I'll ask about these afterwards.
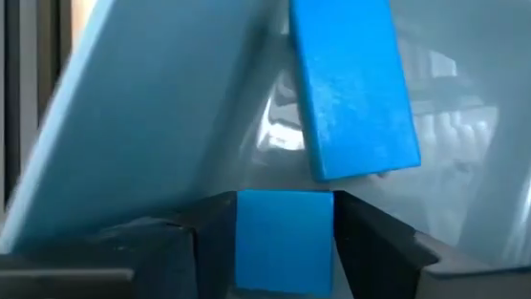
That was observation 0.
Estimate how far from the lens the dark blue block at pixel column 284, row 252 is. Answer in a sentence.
The depth of the dark blue block at pixel column 284, row 252 is 9.6 centimetres.
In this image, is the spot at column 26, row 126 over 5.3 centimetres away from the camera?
yep
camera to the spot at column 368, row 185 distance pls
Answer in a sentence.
From the lens, the spot at column 368, row 185 is about 12.0 centimetres away.
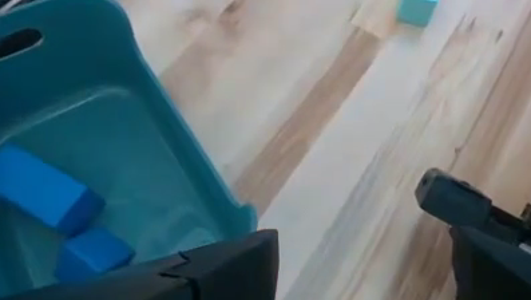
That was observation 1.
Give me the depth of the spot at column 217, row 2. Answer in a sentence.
From the viewpoint of this photo, the spot at column 217, row 2 is 38.8 centimetres away.
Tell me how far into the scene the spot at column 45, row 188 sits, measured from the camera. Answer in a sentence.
The depth of the spot at column 45, row 188 is 27.5 centimetres.
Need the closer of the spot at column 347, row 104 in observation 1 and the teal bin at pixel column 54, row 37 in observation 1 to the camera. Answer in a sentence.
Of the spot at column 347, row 104 in observation 1 and the teal bin at pixel column 54, row 37 in observation 1, the camera is closer to the teal bin at pixel column 54, row 37 in observation 1.
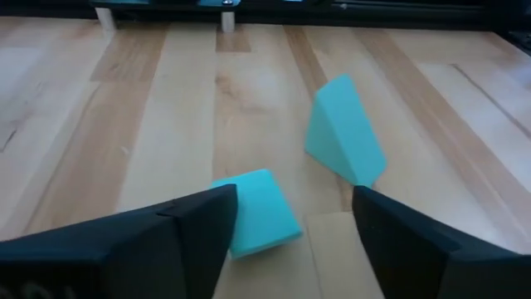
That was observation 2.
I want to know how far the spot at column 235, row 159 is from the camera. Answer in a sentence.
The z-distance from the camera to the spot at column 235, row 159 is 14.7 centimetres.
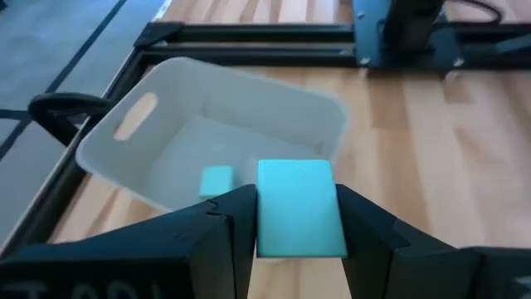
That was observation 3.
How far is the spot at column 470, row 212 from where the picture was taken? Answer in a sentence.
Seen from the camera, the spot at column 470, row 212 lies at a depth of 24.2 centimetres.
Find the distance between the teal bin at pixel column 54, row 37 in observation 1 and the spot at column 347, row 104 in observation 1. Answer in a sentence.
The vector from the teal bin at pixel column 54, row 37 in observation 1 to the spot at column 347, row 104 in observation 1 has a length of 20.5 centimetres.
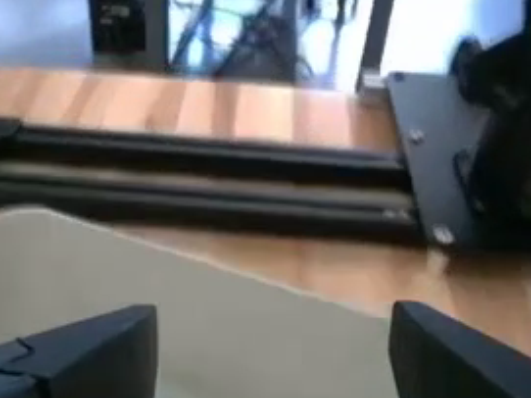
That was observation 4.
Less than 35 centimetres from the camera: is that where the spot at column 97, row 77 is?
nope
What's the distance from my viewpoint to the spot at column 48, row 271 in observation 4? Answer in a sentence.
The estimated depth of the spot at column 48, row 271 in observation 4 from the camera is 27.5 centimetres.
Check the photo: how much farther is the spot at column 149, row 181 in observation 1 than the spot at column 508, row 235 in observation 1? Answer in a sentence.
The depth of the spot at column 149, row 181 in observation 1 exceeds that of the spot at column 508, row 235 in observation 1 by 8.7 centimetres.
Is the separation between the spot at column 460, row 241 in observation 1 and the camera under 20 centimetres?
yep
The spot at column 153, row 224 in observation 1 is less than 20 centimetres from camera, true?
nope
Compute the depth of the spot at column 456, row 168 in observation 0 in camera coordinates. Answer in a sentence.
The camera depth at the spot at column 456, row 168 in observation 0 is 12.0 centimetres.
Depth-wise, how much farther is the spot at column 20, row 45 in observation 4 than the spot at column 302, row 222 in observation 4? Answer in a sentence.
Relative to the camera, the spot at column 20, row 45 in observation 4 is deeper than the spot at column 302, row 222 in observation 4 by 208.4 centimetres.
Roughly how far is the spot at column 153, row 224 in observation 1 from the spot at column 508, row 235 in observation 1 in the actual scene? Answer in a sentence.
As the crow flies, the spot at column 153, row 224 in observation 1 to the spot at column 508, row 235 in observation 1 is 22.1 centimetres.
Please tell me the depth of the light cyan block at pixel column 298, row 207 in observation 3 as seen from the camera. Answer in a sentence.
Along the camera's viewing axis, the light cyan block at pixel column 298, row 207 in observation 3 is 9.5 centimetres out.
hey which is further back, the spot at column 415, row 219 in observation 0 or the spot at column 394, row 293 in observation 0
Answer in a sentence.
As for the spot at column 415, row 219 in observation 0 and the spot at column 394, row 293 in observation 0, the farther away is the spot at column 415, row 219 in observation 0.
